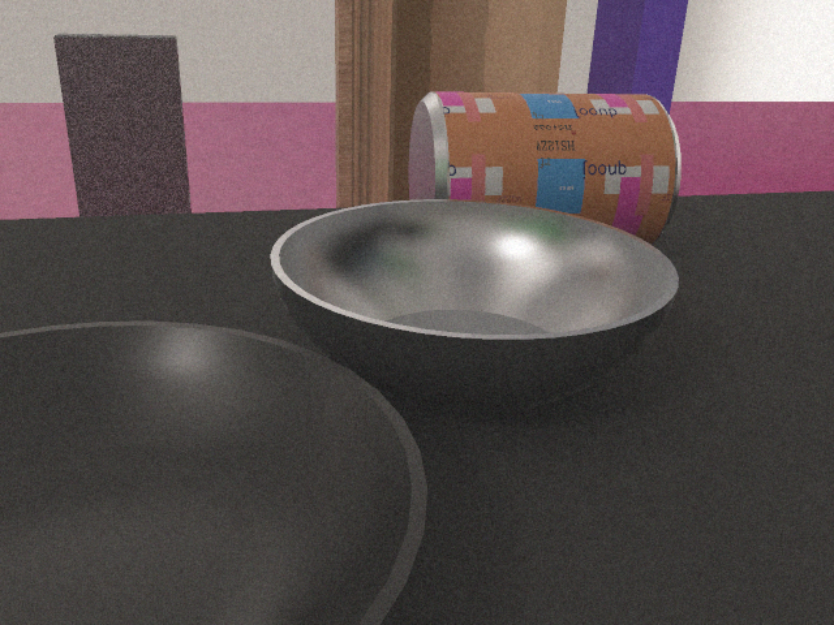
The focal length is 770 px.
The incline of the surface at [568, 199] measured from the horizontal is 88 deg.
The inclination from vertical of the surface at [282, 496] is 57 deg.
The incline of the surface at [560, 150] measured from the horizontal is 60 deg.
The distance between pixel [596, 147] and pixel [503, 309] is 9 cm.
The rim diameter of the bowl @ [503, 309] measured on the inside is 12 cm.
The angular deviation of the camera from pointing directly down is 66 deg.
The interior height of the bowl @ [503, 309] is 4 cm.
